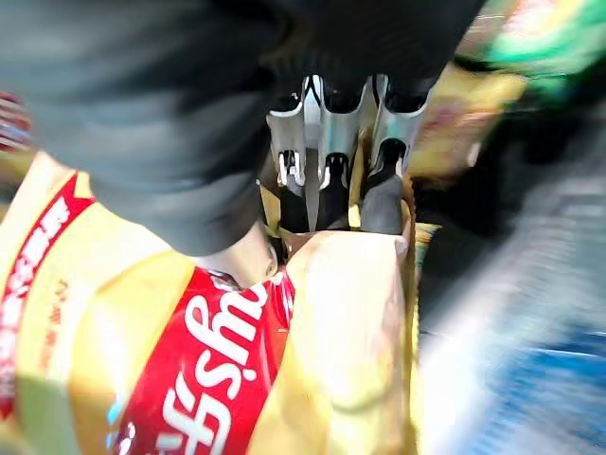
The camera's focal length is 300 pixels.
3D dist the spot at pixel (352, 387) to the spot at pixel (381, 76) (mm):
99
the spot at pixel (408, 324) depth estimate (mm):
108
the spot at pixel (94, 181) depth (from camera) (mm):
59
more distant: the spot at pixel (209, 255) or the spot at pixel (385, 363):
spot at pixel (385, 363)
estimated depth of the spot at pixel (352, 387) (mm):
102
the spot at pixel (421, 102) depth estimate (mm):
95
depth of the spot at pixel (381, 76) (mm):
87
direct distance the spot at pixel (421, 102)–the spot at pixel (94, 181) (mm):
94
